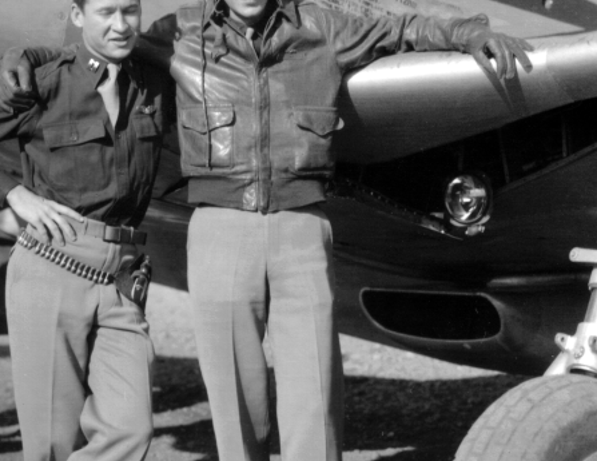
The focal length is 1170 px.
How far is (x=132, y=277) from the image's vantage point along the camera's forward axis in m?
3.23

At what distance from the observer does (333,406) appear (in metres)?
3.18

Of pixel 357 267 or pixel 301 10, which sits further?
pixel 357 267

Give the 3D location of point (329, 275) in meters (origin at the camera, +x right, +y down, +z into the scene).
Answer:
(0.08, 0.12, 3.18)

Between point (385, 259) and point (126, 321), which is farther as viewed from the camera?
point (385, 259)

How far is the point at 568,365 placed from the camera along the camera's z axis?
3045mm

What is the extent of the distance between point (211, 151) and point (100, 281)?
0.47 m

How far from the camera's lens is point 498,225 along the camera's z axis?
4356mm

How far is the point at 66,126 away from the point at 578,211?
1.97 meters

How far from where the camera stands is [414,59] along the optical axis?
334cm

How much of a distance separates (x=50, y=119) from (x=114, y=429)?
0.85 metres

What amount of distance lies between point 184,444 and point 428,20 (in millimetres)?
3176

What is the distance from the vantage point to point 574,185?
400 cm

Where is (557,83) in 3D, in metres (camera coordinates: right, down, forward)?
(0.71, -0.40, 3.18)

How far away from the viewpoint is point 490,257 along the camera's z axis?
4.70 meters

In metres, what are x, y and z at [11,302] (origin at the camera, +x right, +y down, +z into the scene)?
(-0.78, 0.20, 3.20)

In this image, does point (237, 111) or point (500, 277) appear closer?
point (237, 111)

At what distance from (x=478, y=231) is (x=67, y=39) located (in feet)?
5.09

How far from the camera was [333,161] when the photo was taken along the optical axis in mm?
3230

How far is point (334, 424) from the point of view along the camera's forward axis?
10.4ft

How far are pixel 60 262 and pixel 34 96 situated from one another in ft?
1.48
